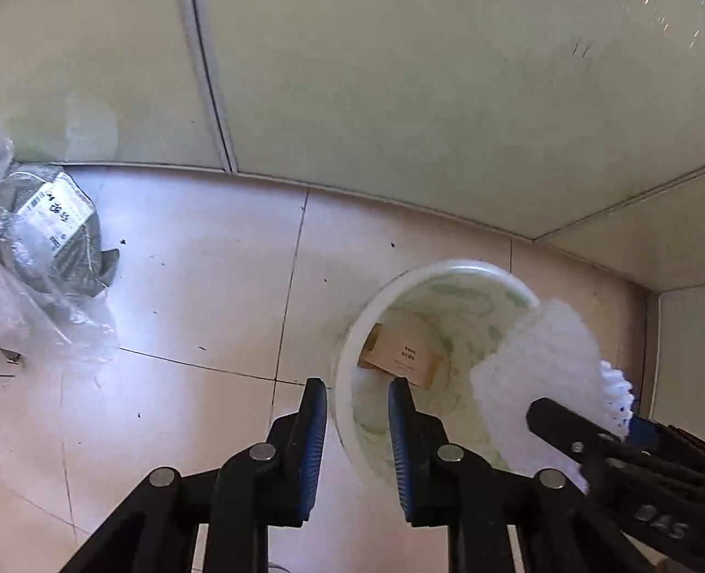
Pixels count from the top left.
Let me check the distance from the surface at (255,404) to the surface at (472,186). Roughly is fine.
~13 inches
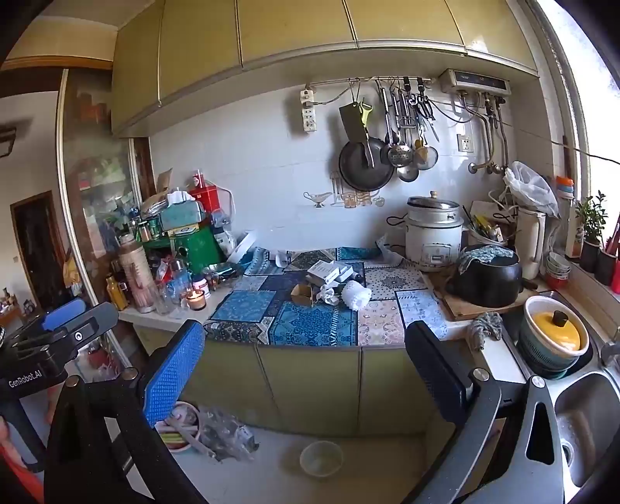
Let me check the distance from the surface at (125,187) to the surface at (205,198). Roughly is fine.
~21 inches
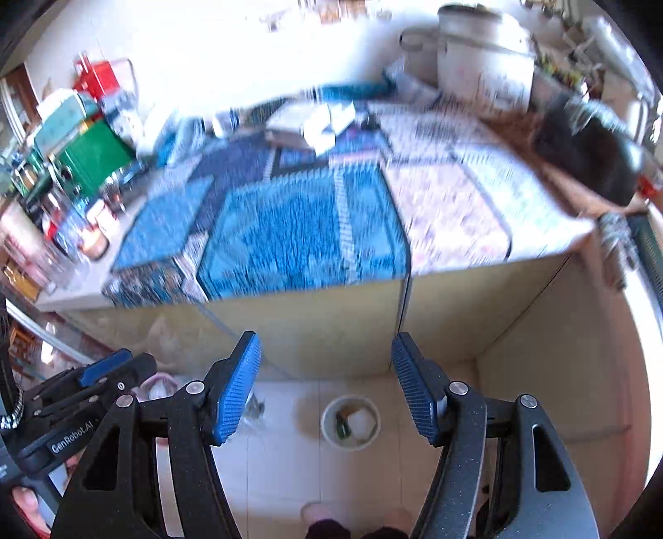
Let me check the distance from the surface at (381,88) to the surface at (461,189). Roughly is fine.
~17 inches
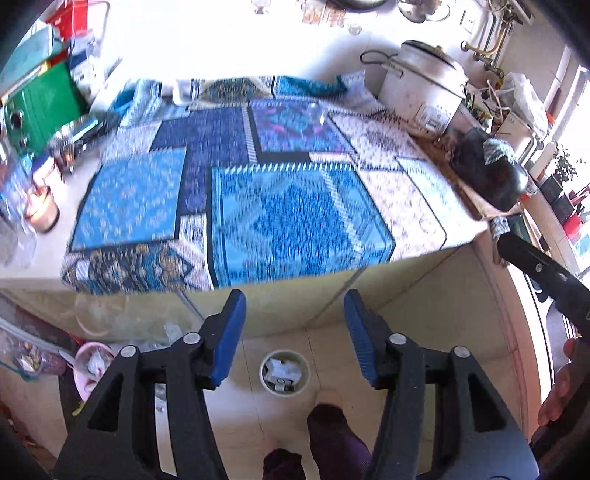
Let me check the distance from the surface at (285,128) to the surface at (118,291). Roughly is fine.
~17 inches
